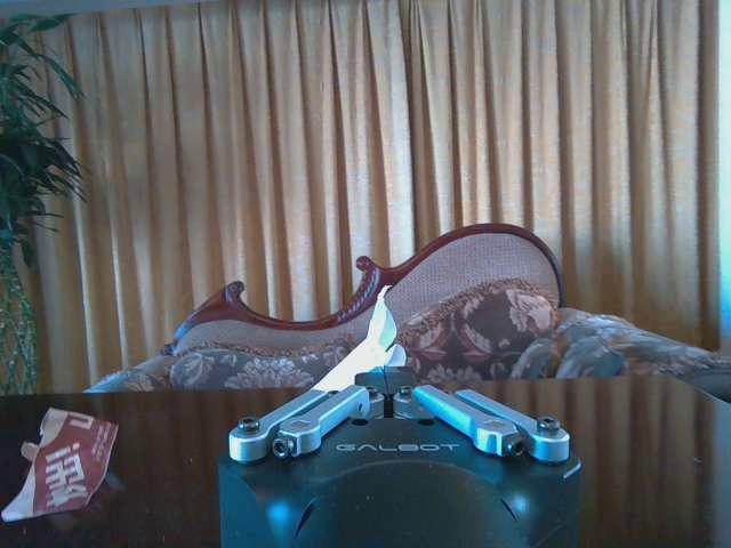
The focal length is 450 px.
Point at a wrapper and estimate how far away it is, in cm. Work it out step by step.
Position in the image: (62, 462)
Edges: (46, 514), (80, 413)
Apparent size = sqrt((80 - 46)**2 + (514 - 413)**2) = 107 px
Actual size ~ 10.3 cm
Depth = focal length * actual size / apparent size = 450 * 10.3 / 107 = 43.3 cm
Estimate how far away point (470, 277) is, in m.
1.763
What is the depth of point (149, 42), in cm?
239.7
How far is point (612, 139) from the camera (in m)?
2.320
